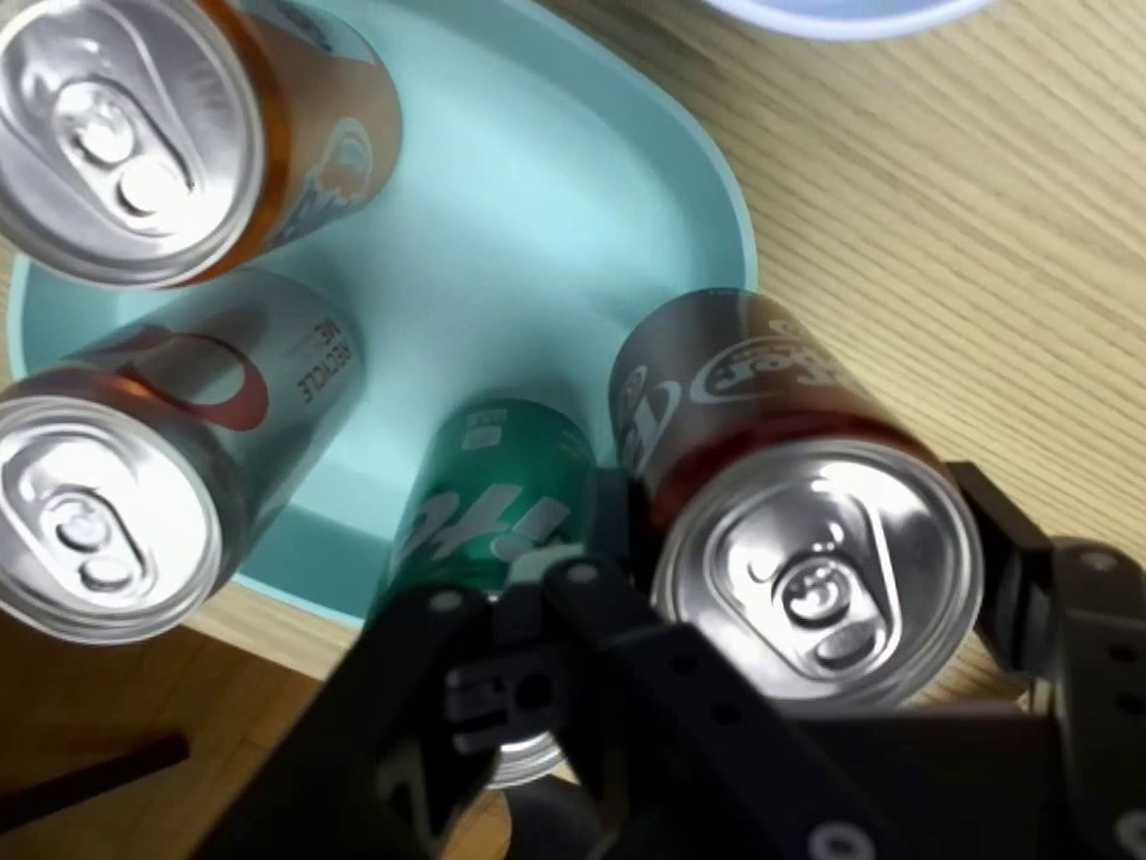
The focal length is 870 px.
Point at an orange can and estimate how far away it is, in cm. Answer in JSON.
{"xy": [172, 129], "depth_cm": 14.5}
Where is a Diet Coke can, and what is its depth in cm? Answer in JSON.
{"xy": [119, 473], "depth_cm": 16.8}
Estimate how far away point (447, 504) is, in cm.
22.4
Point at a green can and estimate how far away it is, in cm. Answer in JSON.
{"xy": [506, 475], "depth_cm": 23.3}
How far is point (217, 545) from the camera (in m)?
0.176
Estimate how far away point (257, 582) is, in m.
0.266
